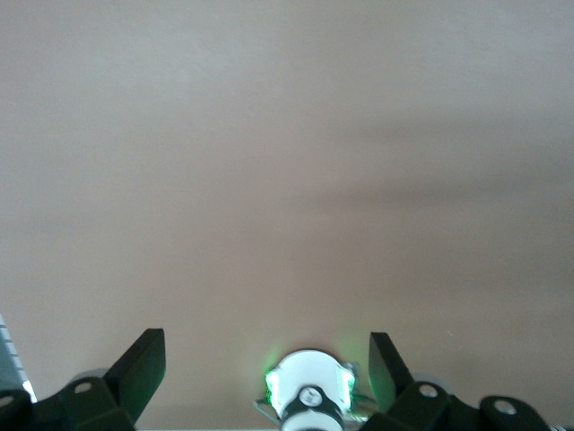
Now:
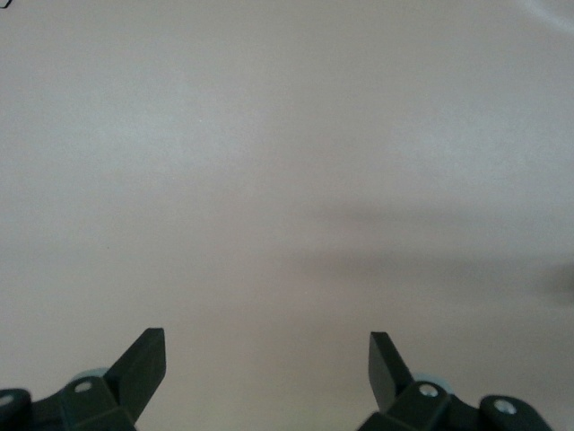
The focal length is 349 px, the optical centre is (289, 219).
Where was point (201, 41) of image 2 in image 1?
out of view
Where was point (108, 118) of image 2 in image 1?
[117, 25]
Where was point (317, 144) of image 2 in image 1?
[347, 30]
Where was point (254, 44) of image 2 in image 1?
out of view
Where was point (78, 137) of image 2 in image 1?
[91, 51]
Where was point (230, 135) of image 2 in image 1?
[249, 30]
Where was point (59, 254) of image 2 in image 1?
[96, 177]
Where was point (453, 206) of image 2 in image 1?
[502, 89]
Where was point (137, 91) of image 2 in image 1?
out of view
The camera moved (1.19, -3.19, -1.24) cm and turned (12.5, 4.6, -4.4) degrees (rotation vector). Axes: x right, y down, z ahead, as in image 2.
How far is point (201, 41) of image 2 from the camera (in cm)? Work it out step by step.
In image 1: out of view, so can't triangulate
Depth by eye: about 56.2 cm
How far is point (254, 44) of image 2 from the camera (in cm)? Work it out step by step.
In image 1: out of view, so can't triangulate
Depth by eye: about 56.7 cm
